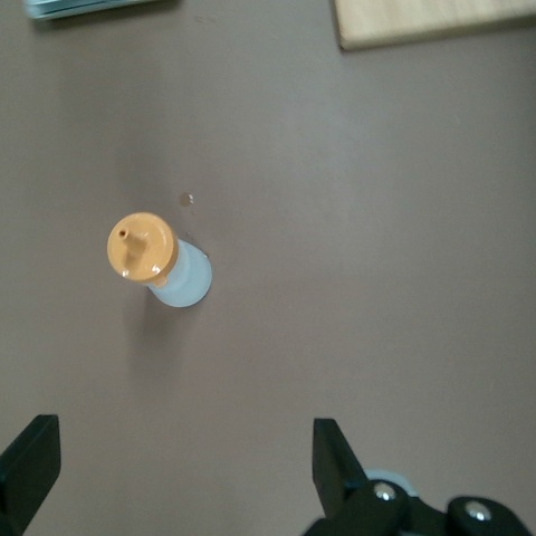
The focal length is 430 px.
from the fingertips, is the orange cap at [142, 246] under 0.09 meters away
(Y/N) N
